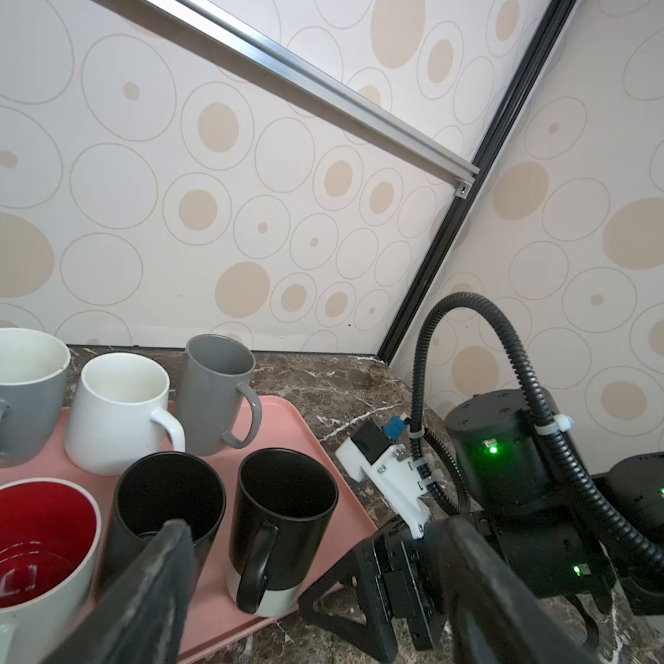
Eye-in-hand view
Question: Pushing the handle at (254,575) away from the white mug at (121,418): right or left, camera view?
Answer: right

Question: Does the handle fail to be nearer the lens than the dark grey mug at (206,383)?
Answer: no

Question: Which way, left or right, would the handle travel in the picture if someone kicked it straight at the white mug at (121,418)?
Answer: left

